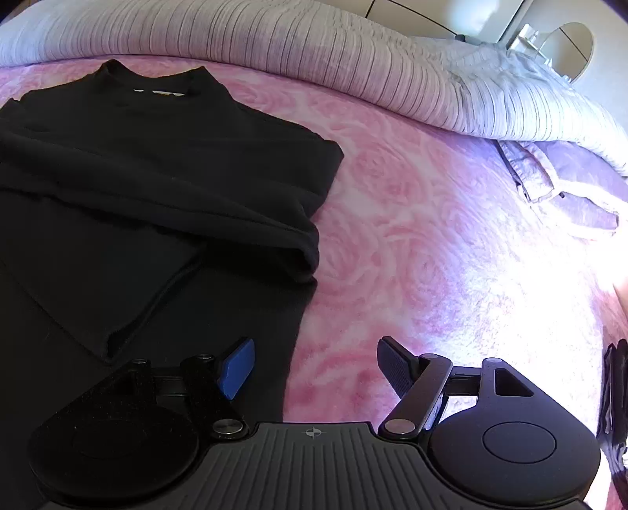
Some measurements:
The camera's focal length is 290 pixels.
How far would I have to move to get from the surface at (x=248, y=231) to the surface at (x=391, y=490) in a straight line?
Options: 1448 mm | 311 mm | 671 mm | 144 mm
144 mm
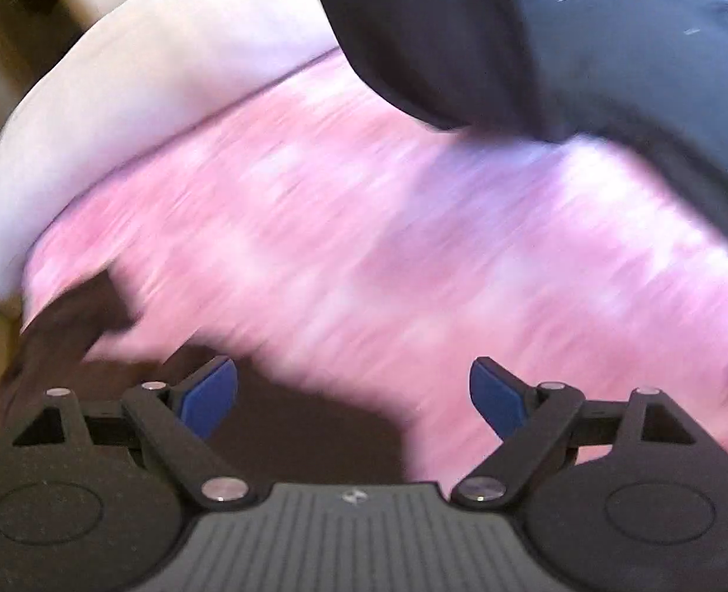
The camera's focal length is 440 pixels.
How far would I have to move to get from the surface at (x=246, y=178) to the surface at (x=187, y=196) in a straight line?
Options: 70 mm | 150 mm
70 mm
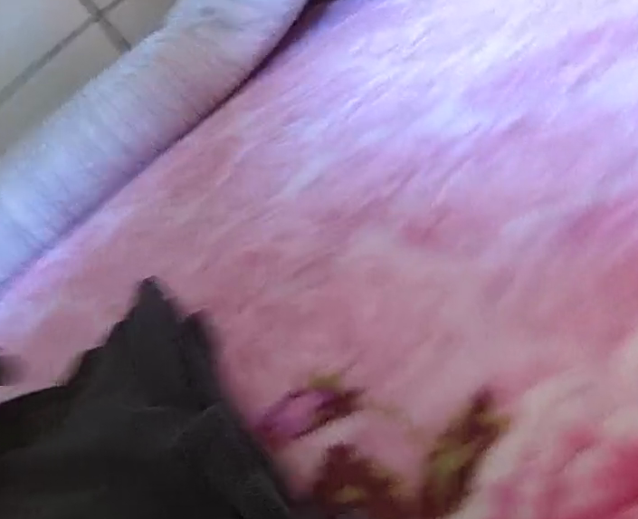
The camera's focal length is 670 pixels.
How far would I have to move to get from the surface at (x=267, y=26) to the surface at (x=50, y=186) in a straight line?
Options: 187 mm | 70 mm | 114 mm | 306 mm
306 mm
